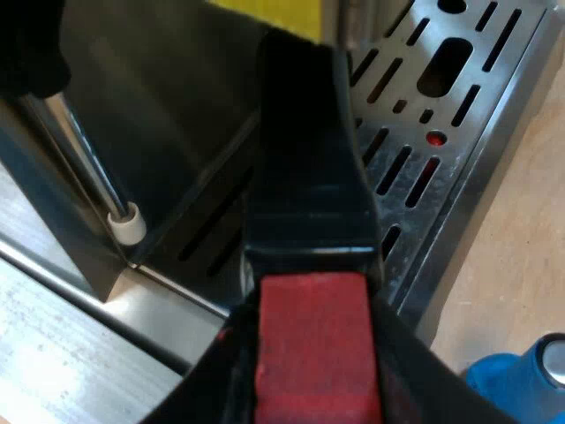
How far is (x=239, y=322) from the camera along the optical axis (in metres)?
0.104

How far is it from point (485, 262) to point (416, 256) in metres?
0.081

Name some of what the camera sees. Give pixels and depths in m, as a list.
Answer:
- blue tamper (521, 380): 0.220 m
- slotted drip tray (459, 115): 0.295 m

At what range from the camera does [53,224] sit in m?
0.198

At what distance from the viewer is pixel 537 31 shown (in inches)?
13.07

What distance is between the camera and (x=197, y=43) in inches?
8.72

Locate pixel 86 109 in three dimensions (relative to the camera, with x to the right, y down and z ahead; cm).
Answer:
(-6.8, -3.9, 18.0)

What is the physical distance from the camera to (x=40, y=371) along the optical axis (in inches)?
8.82

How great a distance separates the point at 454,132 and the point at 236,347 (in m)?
0.227

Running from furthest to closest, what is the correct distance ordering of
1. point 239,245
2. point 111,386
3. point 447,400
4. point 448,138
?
point 448,138 → point 239,245 → point 111,386 → point 447,400

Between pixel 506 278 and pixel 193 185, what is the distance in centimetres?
18.0

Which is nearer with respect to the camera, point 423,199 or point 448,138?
point 423,199

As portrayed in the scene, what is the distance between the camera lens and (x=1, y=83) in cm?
14.1

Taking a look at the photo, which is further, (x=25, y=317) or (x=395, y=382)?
(x=25, y=317)

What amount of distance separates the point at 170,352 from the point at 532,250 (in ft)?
0.695

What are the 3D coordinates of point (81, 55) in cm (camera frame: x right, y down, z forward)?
(-6.5, -5.3, 16.9)

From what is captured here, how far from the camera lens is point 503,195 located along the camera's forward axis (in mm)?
334

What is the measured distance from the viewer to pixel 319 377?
0.277ft
